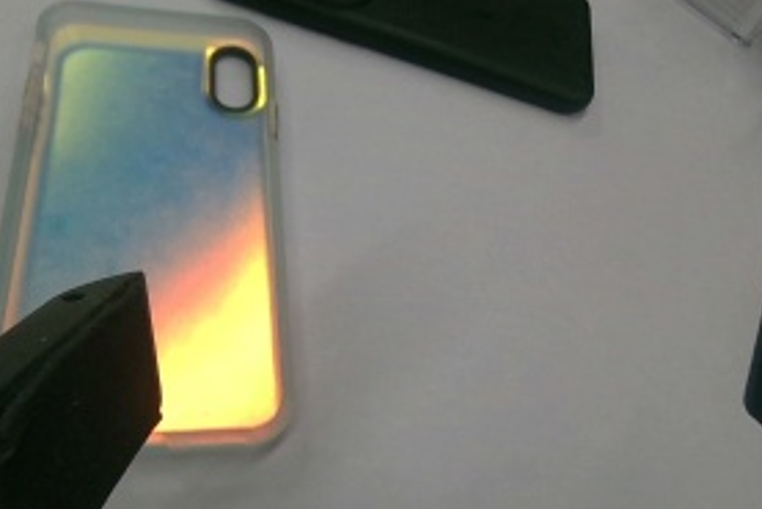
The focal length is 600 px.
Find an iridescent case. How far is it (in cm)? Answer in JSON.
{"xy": [141, 193], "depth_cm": 18.0}
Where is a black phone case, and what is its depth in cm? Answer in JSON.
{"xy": [455, 12], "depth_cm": 24.5}
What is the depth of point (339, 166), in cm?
20.5
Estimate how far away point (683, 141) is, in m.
0.264
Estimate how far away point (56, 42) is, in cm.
19.8
